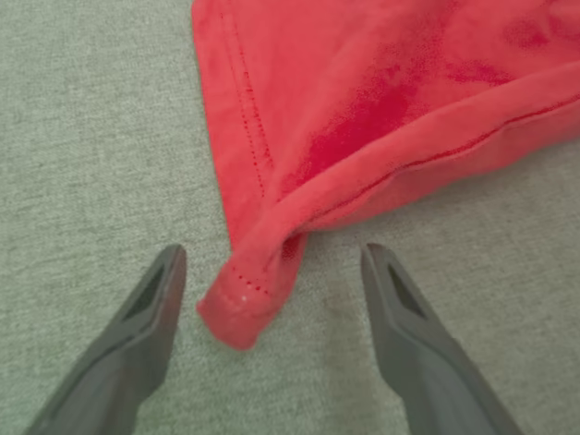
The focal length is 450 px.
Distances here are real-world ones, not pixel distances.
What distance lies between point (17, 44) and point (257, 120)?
0.11 m

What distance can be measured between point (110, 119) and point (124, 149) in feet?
0.05

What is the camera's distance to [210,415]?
4.01 inches

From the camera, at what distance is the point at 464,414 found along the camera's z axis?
65 millimetres

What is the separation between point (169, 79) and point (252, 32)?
37 millimetres

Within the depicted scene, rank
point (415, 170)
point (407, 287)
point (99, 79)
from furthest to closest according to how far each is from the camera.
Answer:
point (99, 79) > point (415, 170) > point (407, 287)

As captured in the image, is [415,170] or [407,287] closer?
[407,287]

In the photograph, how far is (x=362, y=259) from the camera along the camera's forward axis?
0.11m

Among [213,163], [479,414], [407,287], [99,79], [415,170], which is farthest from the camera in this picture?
[99,79]

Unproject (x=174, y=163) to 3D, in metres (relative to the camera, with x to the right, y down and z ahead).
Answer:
(-0.037, -0.017, 0.143)

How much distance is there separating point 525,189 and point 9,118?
17.7 centimetres

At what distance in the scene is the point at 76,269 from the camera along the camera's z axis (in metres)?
0.12

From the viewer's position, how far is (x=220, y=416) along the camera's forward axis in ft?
0.33

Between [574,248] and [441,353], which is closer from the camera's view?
[441,353]

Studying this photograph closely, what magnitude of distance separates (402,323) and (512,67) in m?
0.13

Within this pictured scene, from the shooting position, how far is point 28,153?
14.0 cm

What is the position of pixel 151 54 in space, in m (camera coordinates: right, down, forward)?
(-0.054, -0.064, 0.175)

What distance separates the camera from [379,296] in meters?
0.09

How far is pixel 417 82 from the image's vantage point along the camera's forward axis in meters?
0.16

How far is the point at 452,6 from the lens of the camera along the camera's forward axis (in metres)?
0.18

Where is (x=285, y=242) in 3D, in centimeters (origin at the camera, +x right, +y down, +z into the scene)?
(-0.1, 0.6, 11.1)

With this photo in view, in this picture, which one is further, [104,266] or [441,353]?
[104,266]

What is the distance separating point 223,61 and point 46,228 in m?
0.09
